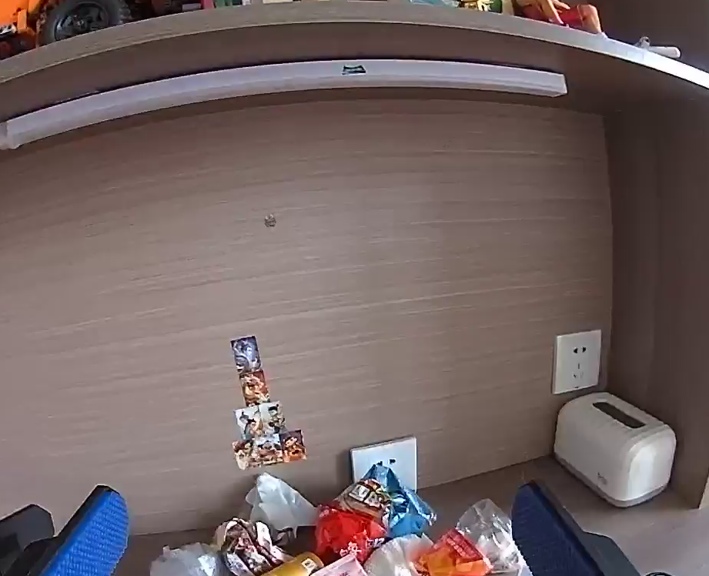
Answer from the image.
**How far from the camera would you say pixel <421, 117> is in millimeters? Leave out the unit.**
524

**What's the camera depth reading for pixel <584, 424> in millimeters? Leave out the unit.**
560

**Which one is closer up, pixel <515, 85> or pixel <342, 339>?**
pixel <515, 85>

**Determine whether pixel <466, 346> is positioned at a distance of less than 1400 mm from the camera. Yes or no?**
Yes.

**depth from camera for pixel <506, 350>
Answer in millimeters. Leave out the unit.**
592

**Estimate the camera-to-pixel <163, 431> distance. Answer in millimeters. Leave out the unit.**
503

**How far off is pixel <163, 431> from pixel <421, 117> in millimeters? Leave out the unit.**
473

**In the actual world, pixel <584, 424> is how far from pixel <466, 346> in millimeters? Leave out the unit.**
199

